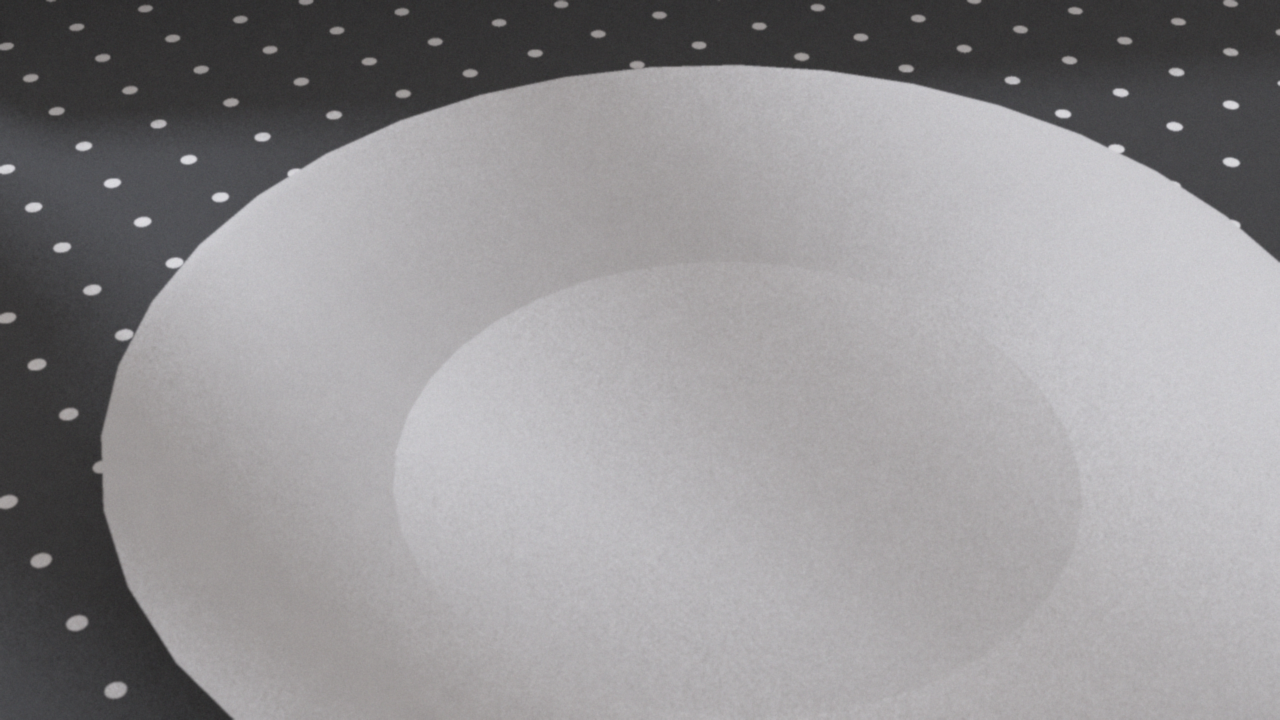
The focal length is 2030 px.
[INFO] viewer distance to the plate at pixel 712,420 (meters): 0.281
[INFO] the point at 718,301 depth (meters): 0.303
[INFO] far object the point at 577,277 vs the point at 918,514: point at 577,277
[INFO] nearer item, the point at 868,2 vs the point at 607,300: point at 607,300
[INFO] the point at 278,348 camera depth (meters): 0.281
